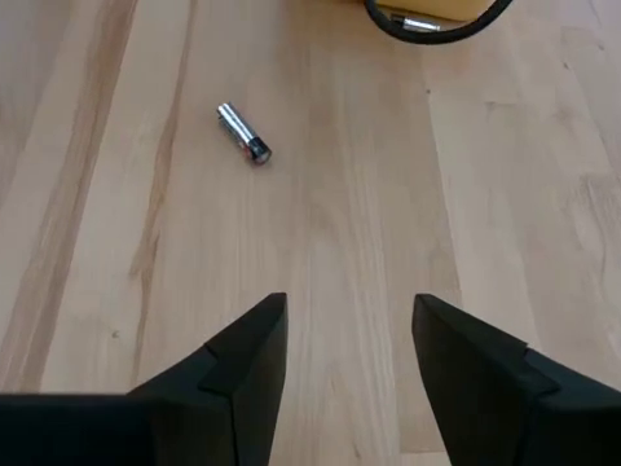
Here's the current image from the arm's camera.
side shift to align with the small dark battery at x=258, y=153 ... 1.9 inches left.
